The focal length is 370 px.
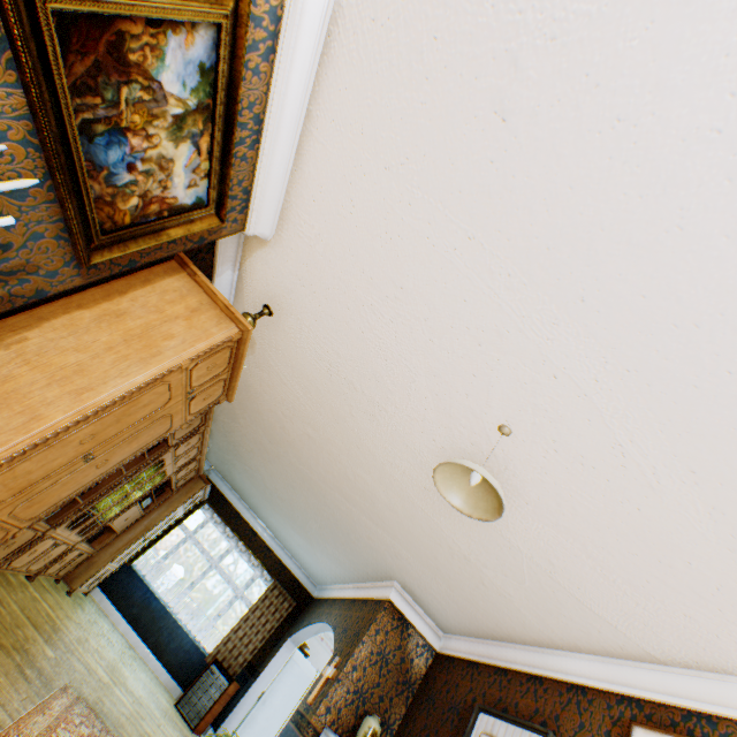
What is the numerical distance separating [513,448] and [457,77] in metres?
2.39

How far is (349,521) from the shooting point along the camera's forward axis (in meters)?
5.61

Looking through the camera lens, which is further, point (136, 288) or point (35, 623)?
point (35, 623)

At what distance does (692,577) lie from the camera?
2.45 meters

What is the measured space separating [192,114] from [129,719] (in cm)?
616

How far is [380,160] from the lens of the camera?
229 cm

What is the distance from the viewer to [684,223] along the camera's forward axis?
1583mm

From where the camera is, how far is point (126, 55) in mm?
1584

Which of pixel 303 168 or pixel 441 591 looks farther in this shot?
pixel 441 591

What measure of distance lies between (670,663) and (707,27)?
4165 mm

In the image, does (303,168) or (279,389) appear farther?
(279,389)

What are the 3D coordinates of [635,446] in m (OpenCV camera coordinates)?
(1.61, 0.47, 2.23)

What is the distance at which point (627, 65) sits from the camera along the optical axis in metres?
1.45

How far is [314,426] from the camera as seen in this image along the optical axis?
470cm

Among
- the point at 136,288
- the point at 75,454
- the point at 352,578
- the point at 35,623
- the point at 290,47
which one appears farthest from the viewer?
the point at 352,578

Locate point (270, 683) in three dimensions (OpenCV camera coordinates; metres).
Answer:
(-2.01, 6.43, 7.52)

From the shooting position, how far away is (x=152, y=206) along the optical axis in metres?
2.26

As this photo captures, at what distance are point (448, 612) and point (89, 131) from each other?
6107 millimetres

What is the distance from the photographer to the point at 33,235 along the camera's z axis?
189 cm

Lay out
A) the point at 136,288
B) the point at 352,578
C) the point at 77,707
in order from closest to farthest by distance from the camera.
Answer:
1. the point at 136,288
2. the point at 77,707
3. the point at 352,578

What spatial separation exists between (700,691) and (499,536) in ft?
5.53

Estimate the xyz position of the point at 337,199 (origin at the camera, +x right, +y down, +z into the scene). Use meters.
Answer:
(-0.22, -1.21, 2.64)

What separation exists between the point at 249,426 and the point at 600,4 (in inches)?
239
